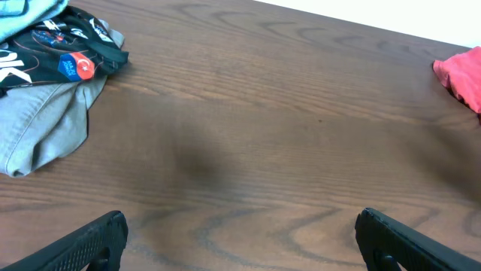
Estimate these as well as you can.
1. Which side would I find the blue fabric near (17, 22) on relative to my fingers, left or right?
Left
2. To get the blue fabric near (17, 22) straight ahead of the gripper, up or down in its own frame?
Up
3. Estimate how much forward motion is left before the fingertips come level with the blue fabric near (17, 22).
23.0 cm
